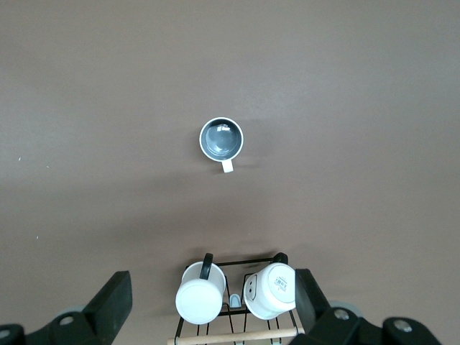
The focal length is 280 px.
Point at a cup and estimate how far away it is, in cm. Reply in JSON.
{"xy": [221, 136], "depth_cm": 59.2}
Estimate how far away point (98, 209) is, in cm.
64.1
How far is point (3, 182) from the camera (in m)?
0.629
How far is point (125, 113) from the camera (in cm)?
60.7
